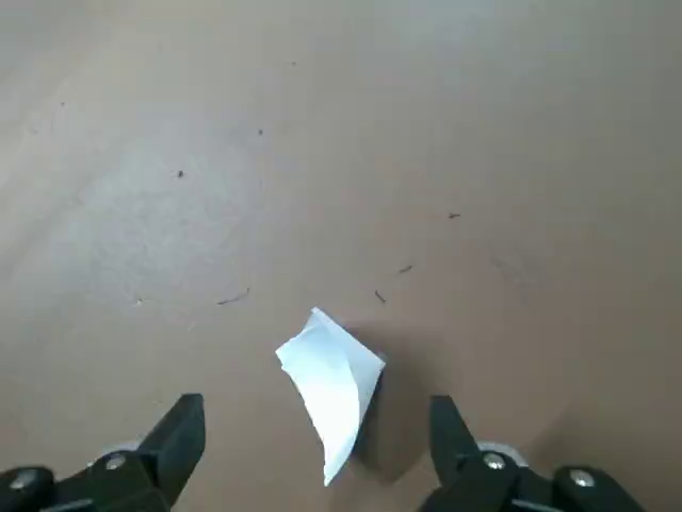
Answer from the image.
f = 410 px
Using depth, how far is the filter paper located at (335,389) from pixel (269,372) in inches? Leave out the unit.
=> 1.8
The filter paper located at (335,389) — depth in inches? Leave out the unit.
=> 7.3
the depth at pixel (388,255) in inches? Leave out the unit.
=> 8.3
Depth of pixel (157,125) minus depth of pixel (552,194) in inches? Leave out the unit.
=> 2.5
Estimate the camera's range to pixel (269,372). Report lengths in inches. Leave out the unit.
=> 8.5
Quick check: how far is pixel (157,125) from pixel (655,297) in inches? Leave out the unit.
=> 11.3
